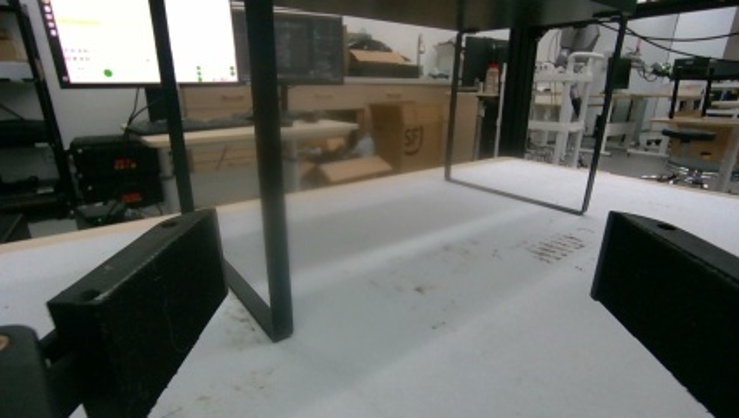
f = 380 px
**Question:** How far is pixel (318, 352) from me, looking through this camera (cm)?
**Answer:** About 21.5 cm.

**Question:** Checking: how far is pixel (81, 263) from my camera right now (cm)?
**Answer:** About 31.2 cm.

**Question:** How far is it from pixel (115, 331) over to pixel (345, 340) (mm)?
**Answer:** About 175 mm.

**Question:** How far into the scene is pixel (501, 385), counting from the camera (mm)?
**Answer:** About 191 mm.

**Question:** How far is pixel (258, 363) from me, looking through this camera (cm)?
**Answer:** About 20.6 cm.

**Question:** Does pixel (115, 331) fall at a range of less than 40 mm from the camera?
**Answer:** No.

